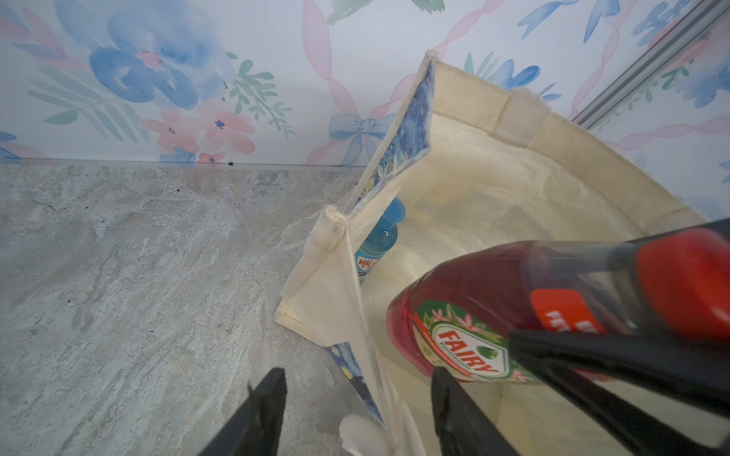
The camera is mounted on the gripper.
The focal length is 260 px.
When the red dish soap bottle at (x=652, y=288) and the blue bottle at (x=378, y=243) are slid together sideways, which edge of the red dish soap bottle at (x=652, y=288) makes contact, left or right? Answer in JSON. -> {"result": "left"}
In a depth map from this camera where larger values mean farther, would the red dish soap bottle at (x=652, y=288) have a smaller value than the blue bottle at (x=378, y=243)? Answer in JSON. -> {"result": "yes"}
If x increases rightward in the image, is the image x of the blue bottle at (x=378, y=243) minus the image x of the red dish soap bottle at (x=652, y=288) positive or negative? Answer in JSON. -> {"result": "negative"}
